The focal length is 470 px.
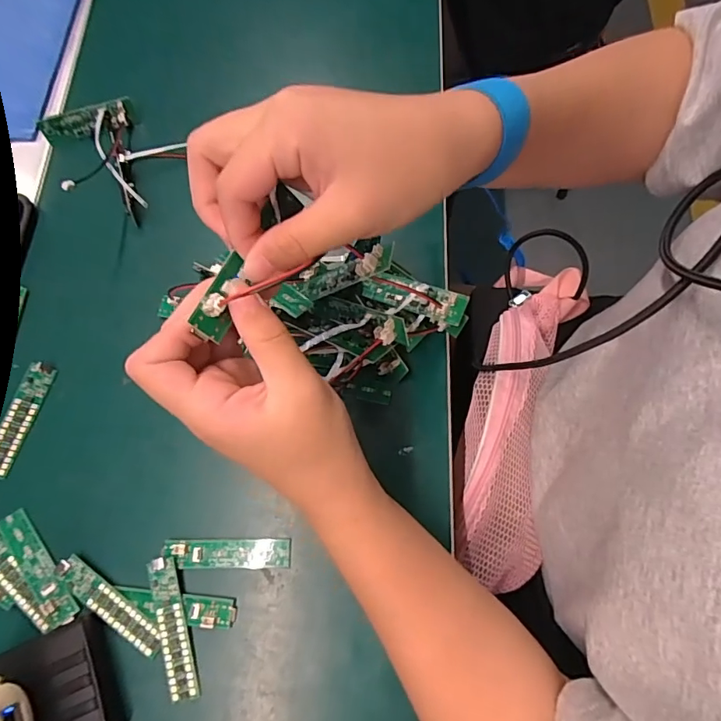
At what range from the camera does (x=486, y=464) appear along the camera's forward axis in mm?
350

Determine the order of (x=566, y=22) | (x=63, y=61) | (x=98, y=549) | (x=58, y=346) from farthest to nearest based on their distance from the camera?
(x=566, y=22), (x=63, y=61), (x=58, y=346), (x=98, y=549)

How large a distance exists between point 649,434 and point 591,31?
2.639ft

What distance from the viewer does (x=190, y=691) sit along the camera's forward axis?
288mm

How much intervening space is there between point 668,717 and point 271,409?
199 millimetres

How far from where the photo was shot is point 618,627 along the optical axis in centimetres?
21.6

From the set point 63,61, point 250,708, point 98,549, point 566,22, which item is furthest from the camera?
point 566,22

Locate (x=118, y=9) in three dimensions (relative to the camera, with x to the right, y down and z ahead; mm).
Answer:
(-246, -357, 482)

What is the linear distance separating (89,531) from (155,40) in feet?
1.514

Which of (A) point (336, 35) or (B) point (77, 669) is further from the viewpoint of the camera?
(A) point (336, 35)

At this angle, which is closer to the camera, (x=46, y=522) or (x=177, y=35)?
(x=46, y=522)

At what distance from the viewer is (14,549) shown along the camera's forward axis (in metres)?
0.317

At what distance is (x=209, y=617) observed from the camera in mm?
296

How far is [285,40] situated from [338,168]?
15.47 inches

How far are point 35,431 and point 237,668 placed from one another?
0.719 feet

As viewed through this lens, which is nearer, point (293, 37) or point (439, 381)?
point (439, 381)

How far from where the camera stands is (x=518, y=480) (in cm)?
36.7

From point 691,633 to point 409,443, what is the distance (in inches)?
7.07

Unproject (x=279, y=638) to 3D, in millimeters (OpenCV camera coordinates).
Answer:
(-50, 174, 296)

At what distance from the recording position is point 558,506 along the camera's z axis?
329 millimetres

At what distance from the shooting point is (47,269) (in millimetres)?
387

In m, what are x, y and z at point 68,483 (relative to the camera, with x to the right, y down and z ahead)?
(-0.204, 0.086, 0.332)

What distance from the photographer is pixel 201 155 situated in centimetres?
19.8
